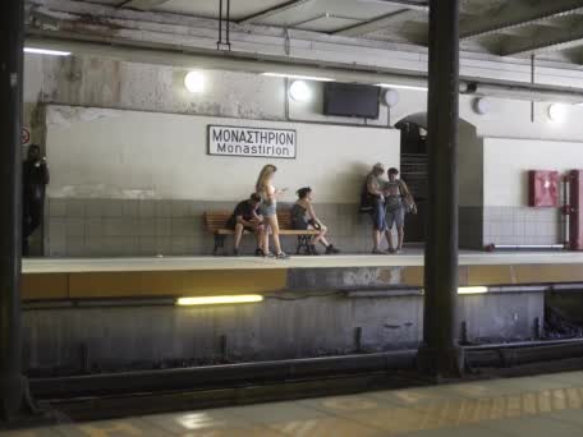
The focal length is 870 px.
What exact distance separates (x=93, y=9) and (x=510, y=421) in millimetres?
10512

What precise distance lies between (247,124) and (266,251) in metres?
2.61

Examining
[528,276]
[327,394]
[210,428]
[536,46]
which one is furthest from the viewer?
[536,46]

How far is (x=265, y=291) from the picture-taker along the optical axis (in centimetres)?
1118

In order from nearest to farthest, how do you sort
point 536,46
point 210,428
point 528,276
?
point 210,428, point 528,276, point 536,46

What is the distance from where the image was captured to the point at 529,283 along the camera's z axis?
13456mm

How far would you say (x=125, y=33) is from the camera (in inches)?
570

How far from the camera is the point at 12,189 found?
20.6 feet

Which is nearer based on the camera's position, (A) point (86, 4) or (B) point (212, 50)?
(B) point (212, 50)

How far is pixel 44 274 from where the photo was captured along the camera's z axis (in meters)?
9.53

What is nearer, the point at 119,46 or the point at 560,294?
the point at 119,46

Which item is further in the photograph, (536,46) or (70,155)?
(536,46)

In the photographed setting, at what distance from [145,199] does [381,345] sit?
490 centimetres

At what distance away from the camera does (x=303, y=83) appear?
16.2 metres

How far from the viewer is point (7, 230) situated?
6.27 m

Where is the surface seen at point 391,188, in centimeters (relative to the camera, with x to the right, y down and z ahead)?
(188, -56, 1629)

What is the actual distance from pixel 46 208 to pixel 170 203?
7.00ft

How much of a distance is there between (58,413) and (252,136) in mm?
9790

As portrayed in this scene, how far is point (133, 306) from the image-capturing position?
1026cm

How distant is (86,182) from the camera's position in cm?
1425

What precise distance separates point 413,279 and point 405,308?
528mm

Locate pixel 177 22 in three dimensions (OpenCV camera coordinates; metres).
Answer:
(-1.98, -3.39, 14.96)

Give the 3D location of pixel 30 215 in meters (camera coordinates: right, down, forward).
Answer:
(-4.03, -0.05, 13.30)
